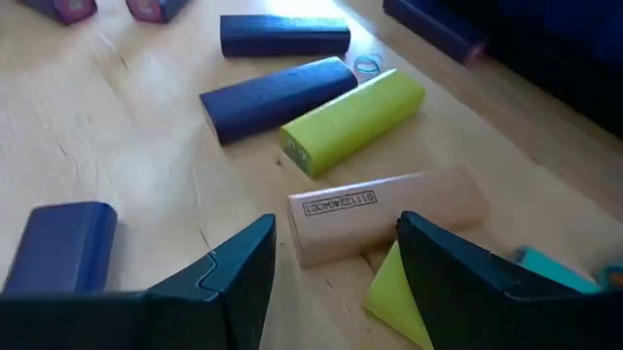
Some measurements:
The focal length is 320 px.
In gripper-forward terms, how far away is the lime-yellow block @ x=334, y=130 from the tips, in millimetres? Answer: 39 mm.
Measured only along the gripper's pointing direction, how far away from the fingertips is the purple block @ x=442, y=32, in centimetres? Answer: 12.5 cm.
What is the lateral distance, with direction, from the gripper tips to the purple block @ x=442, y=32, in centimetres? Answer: Right: 7.4 cm.
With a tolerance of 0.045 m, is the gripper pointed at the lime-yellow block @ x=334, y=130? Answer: Yes.
